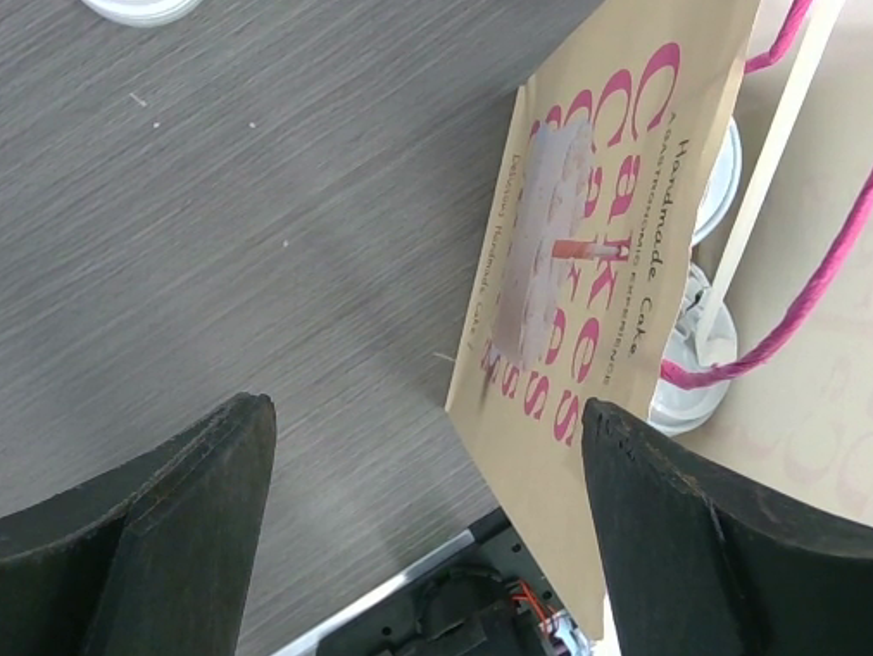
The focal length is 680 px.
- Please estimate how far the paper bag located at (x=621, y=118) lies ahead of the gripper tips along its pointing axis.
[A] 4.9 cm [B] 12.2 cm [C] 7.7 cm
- B
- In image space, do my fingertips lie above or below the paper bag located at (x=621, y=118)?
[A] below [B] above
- A
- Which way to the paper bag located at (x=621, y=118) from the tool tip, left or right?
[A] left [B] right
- B
